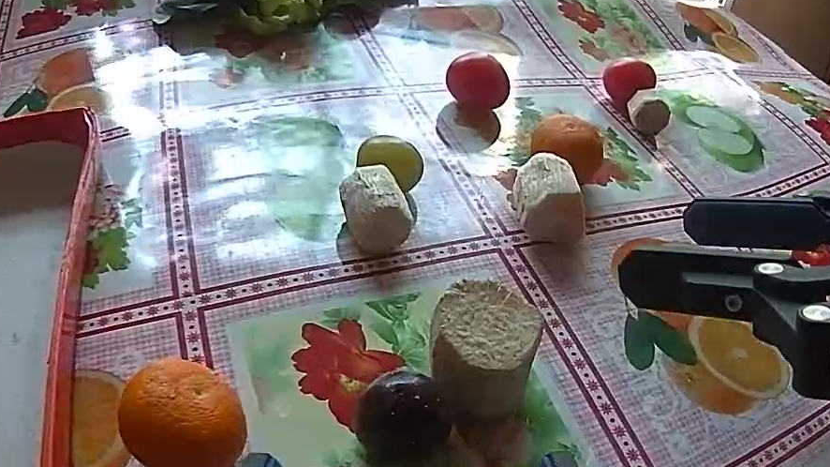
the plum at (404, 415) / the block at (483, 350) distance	3.0 cm
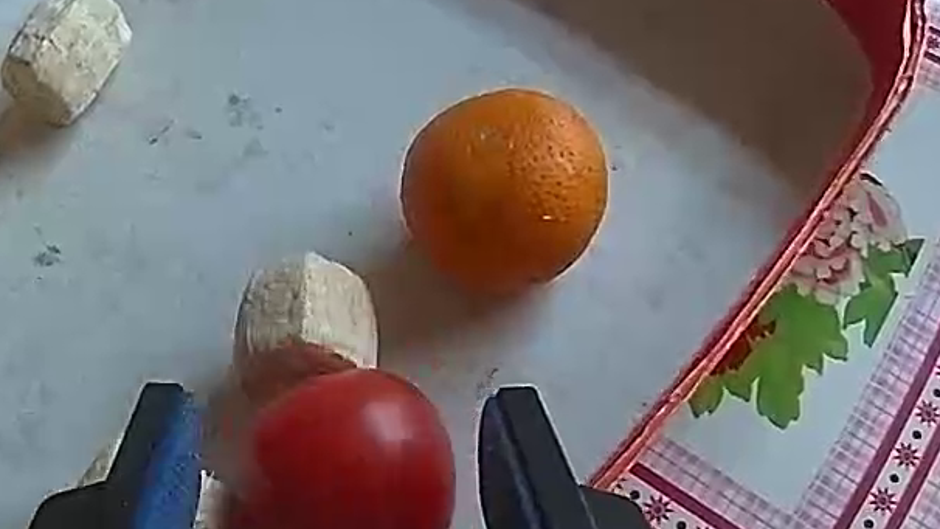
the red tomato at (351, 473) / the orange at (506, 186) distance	5.3 cm
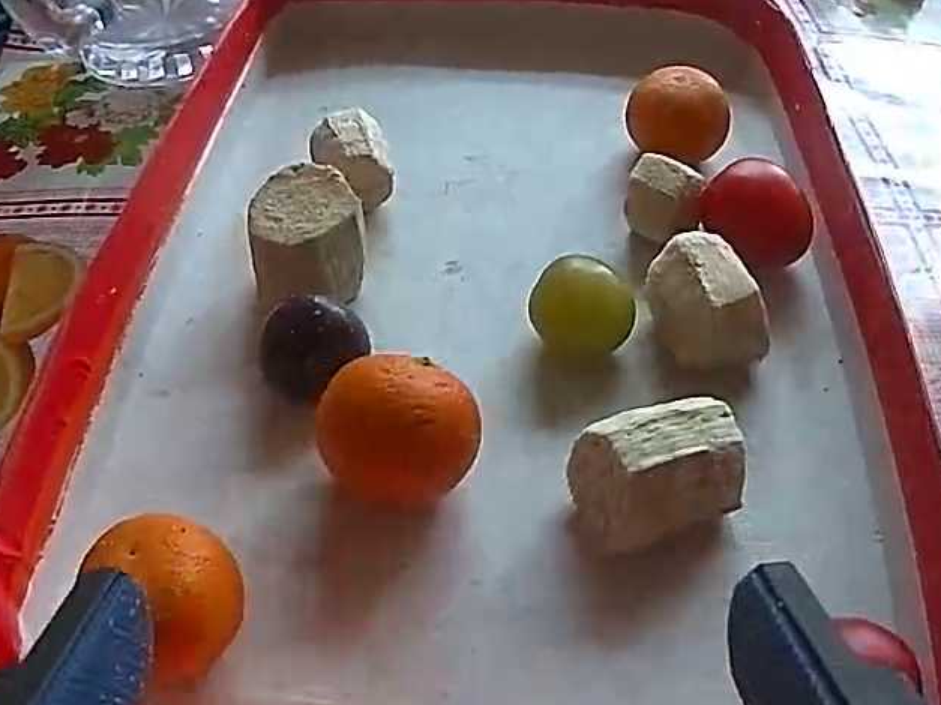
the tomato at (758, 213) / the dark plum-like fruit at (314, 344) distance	13.0 cm
